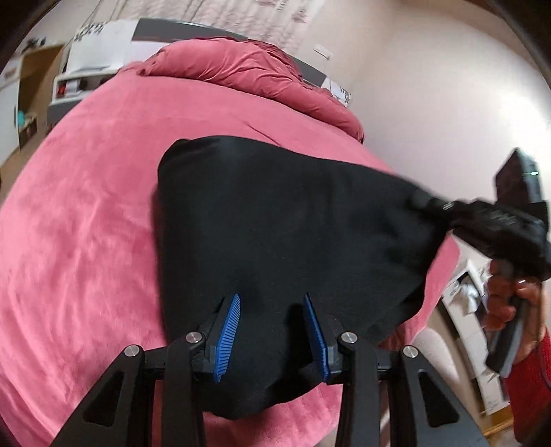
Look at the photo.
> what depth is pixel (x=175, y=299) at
12.8 cm
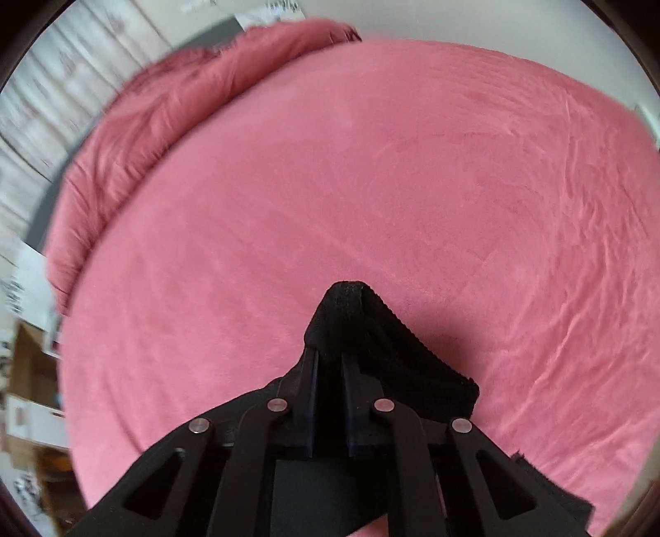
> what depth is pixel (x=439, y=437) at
6.3 cm
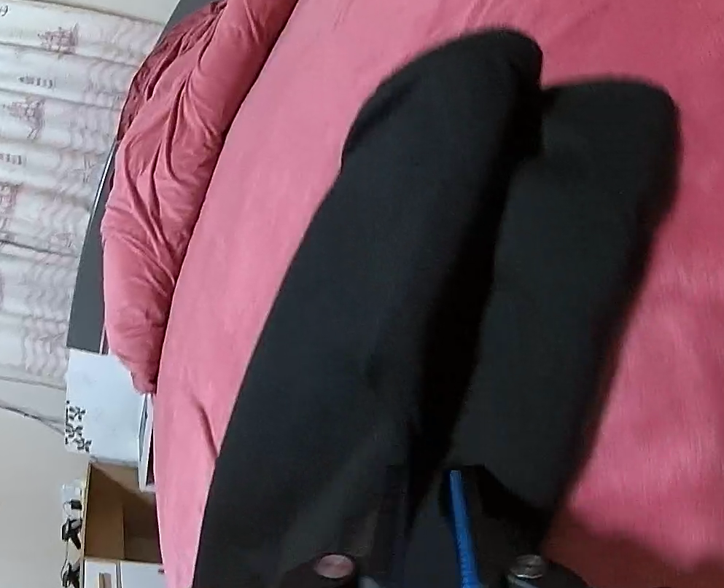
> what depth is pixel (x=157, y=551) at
202.0 cm
